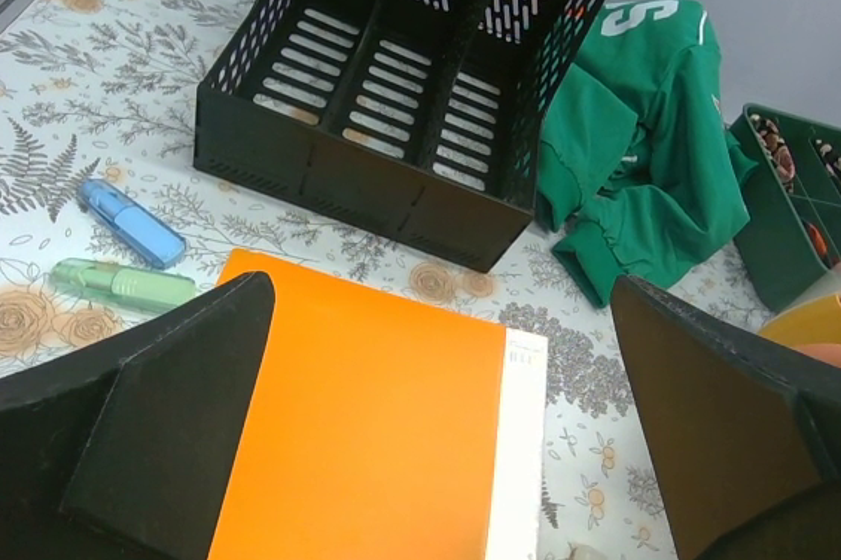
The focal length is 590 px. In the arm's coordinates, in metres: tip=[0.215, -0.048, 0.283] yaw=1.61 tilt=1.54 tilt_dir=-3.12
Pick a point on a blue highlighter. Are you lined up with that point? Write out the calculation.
Blue highlighter: at (128, 221)
Where the gripper would land if lowered vertically: (271, 501)
Gap right in the image ≈ -0.127 m
Gap up in the image ≈ 0.163 m
Image right, in the arm's axes = (cos(yaw), sin(yaw)) = (cos(1.61), sin(1.61)) = (-0.039, 0.999)
Image up, in the arm's axes = (-sin(yaw), cos(yaw)) = (-0.999, -0.039)
Move = gap right * image right + gap up * image up = -0.127 * (-0.039, 0.999) + 0.163 * (-0.999, -0.039) = (-0.158, -0.133) m
Goal = tip + move = (0.215, -0.048) + (-0.158, -0.133) = (0.057, -0.181) m
Length of the move = sqrt((-0.158)^2 + (-0.133)^2) = 0.207 m
Lined up (within 0.02 m)? 0.207 >= 0.02, so no
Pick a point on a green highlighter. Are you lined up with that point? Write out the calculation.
Green highlighter: at (149, 291)
Where the gripper would land if lowered vertically: (271, 501)
Gap right in the image ≈ -0.100 m
Gap up in the image ≈ 0.114 m
Image right, in the arm's axes = (cos(yaw), sin(yaw)) = (cos(1.61), sin(1.61)) = (-0.039, 0.999)
Image up, in the arm's axes = (-sin(yaw), cos(yaw)) = (-0.999, -0.039)
Move = gap right * image right + gap up * image up = -0.100 * (-0.039, 0.999) + 0.114 * (-0.999, -0.039) = (-0.110, -0.104) m
Goal = tip + move = (0.215, -0.048) + (-0.110, -0.104) = (0.105, -0.152) m
Length of the move = sqrt((-0.110)^2 + (-0.104)^2) = 0.151 m
Lined up (within 0.02 m)? 0.151 >= 0.02, so no
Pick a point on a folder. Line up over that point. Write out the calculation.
Folder: at (393, 435)
Where the gripper would land if lowered vertically: (271, 501)
Gap right in the image ≈ 0.071 m
Gap up in the image ≈ 0.045 m
Image right, in the arm's axes = (cos(yaw), sin(yaw)) = (cos(1.61), sin(1.61)) = (-0.039, 0.999)
Image up, in the arm's axes = (-sin(yaw), cos(yaw)) = (-0.999, -0.039)
Move = gap right * image right + gap up * image up = 0.071 * (-0.039, 0.999) + 0.045 * (-0.999, -0.039) = (-0.048, 0.069) m
Goal = tip + move = (0.215, -0.048) + (-0.048, 0.069) = (0.167, 0.021) m
Length of the move = sqrt((-0.048)^2 + 0.069^2) = 0.084 m
Already lined up (within 0.02 m)? 0.084 >= 0.02, so no
